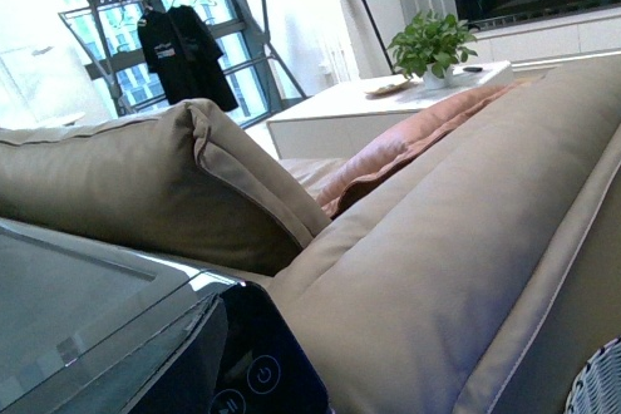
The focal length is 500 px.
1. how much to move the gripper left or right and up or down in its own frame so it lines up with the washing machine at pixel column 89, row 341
Left 5.7 in / down 3.9 in
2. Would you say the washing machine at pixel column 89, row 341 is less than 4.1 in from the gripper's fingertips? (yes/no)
No
